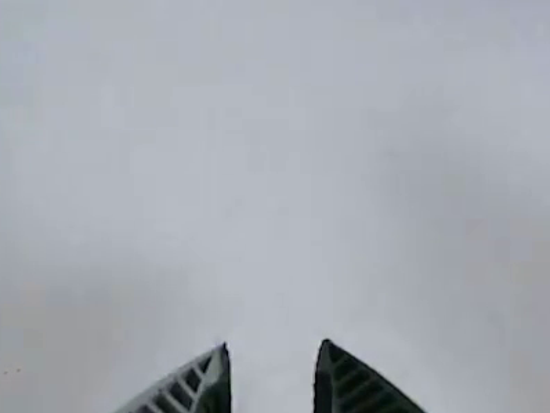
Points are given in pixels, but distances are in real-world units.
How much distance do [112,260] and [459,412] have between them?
127 millimetres

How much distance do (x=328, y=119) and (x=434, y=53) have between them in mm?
61

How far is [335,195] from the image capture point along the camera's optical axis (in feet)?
0.774

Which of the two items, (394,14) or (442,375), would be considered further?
(394,14)

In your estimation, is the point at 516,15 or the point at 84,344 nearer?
the point at 84,344

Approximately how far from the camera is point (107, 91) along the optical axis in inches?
9.70

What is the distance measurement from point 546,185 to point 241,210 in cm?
12.1

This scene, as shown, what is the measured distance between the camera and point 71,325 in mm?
202

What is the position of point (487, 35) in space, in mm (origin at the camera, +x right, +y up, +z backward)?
(94, 75, -283)

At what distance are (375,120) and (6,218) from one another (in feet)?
0.473

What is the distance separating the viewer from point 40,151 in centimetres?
23.1

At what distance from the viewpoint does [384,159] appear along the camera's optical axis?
0.246 metres

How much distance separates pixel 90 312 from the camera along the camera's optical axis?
204 mm

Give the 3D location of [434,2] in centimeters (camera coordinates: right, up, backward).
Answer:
(7.2, 9.2, -28.9)

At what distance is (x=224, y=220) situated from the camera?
0.741 ft

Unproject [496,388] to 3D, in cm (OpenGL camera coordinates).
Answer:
(7.4, -6.1, -20.7)

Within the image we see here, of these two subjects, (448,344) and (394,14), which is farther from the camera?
(394,14)

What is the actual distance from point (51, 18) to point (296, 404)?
0.182 meters

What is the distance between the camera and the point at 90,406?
190mm

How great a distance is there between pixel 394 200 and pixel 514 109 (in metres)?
0.072

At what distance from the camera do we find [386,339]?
8.31 inches
